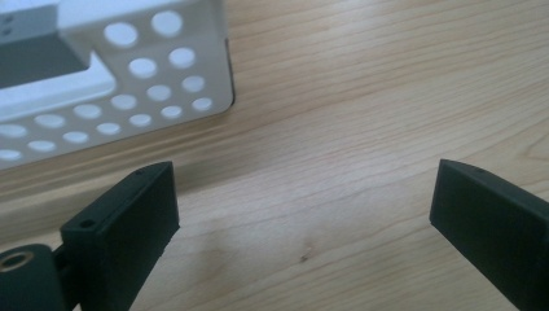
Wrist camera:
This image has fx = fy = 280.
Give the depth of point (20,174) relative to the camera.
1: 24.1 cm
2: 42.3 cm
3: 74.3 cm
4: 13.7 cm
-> 4
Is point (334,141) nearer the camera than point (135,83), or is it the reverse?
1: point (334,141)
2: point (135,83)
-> 2
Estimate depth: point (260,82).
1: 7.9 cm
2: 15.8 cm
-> 2
